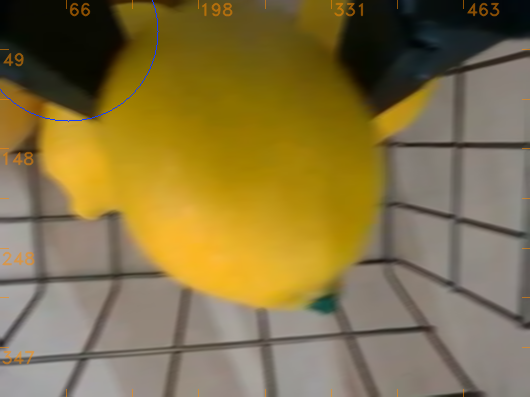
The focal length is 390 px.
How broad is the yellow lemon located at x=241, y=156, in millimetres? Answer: To grasp the yellow lemon located at x=241, y=156, the gripper must open about 52 mm.
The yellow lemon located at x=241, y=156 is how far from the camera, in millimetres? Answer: In camera coordinates, the yellow lemon located at x=241, y=156 has a depth of 70 mm.
